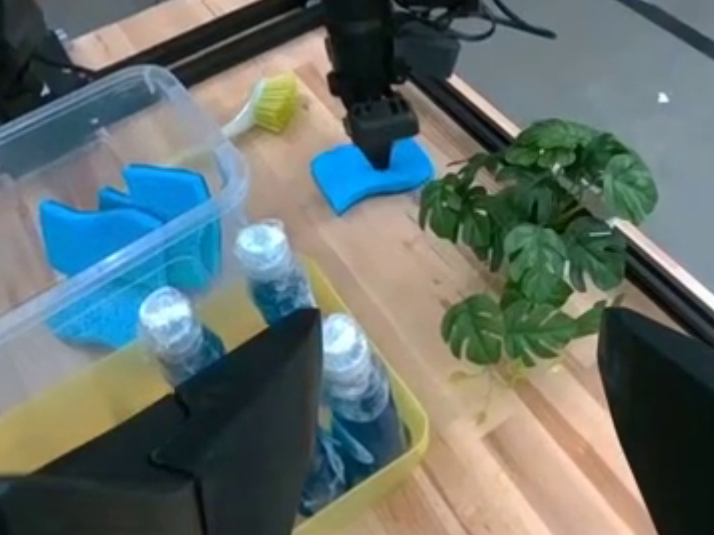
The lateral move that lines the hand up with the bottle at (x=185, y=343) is 5.5in to the left.
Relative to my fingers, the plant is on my right.
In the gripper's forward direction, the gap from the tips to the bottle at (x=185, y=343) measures 8.9in.
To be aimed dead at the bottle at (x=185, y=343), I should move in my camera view down.
